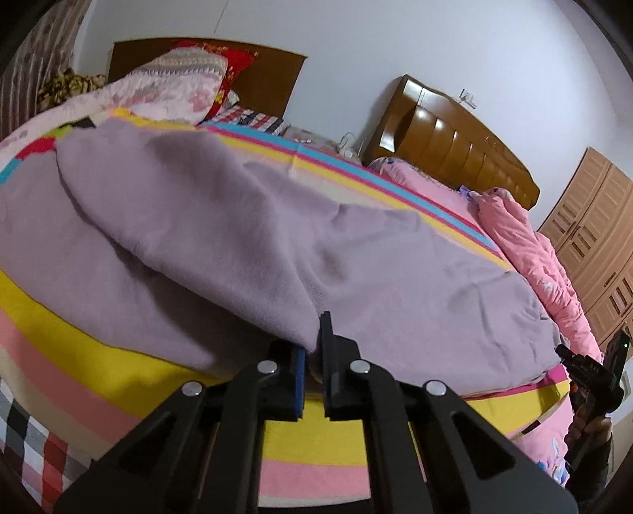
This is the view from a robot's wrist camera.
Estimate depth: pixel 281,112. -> Approximately 135.5 centimeters
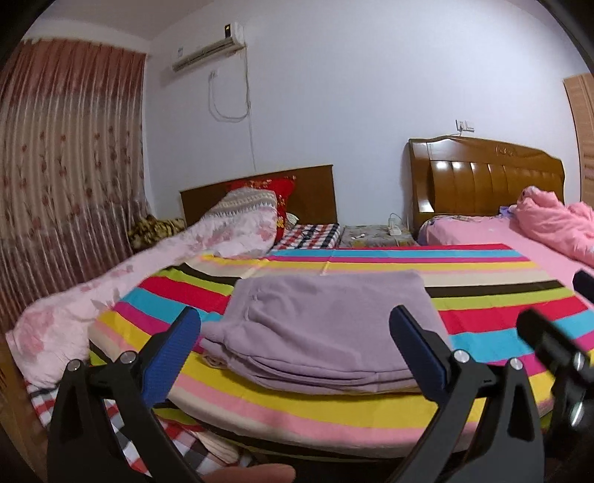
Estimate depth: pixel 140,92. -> Approximately 173.5 centimeters
